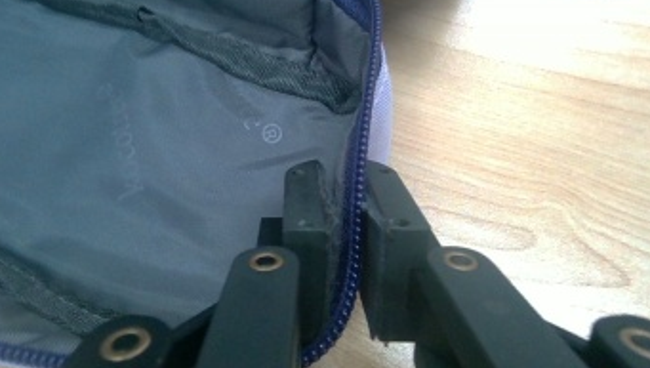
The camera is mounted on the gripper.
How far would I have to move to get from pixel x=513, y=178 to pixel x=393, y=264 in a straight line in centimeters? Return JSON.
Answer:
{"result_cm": 8}
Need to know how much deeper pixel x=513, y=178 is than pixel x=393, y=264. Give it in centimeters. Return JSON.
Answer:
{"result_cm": 6}
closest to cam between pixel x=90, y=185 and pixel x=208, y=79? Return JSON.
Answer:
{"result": "pixel x=90, y=185"}
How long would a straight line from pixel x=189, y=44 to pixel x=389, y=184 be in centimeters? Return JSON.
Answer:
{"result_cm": 9}
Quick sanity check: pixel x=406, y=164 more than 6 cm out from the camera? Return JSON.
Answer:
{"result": true}
